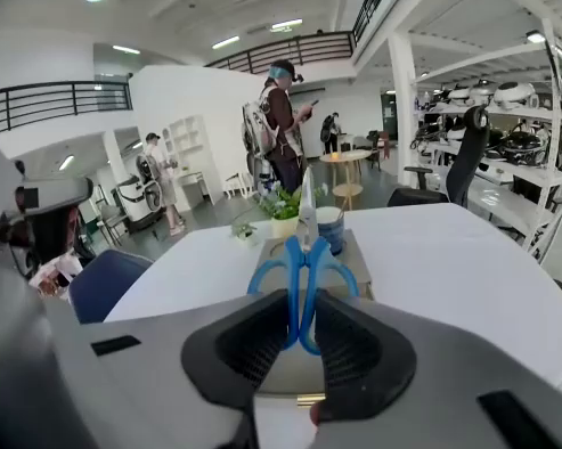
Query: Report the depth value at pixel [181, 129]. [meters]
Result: Depth: 3.280 m.
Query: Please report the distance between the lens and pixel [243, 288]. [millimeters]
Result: It's roughly 414 mm from the lens.
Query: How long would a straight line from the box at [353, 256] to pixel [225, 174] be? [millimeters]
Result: Around 3857 mm.
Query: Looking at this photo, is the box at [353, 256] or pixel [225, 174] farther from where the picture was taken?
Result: The more distant is pixel [225, 174].
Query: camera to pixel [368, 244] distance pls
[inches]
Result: Roughly 17.3 in.
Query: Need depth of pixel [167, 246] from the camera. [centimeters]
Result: Maybe 250.5 cm.
